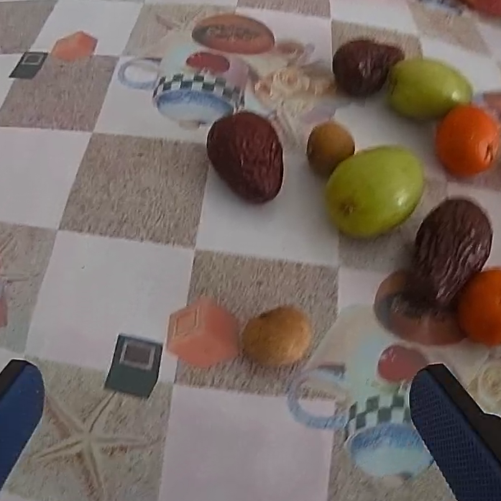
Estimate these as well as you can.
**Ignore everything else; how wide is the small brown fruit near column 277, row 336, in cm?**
2.8 cm

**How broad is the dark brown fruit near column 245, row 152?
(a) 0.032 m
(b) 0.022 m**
a

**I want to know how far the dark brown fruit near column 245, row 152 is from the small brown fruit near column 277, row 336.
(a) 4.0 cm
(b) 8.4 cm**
b

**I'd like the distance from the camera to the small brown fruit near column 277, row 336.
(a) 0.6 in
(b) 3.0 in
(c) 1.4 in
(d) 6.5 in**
d

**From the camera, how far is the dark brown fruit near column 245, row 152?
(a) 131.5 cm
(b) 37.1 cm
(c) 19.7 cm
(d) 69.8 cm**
c

